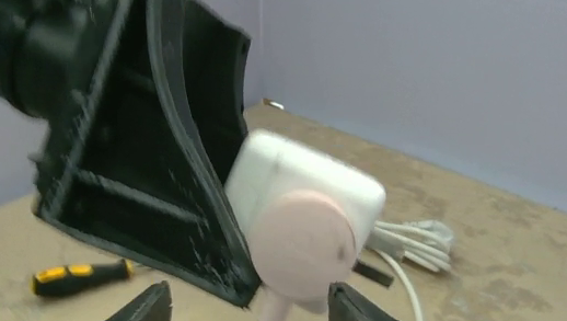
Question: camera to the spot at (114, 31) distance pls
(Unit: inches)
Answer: ~6.3 in

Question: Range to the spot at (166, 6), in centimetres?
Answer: ~16.5 cm

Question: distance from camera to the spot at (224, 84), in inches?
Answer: ~9.4 in

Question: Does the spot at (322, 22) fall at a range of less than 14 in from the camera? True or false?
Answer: false

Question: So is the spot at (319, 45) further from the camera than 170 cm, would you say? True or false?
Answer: false

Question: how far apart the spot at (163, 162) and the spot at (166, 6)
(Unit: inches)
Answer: ~2.1 in

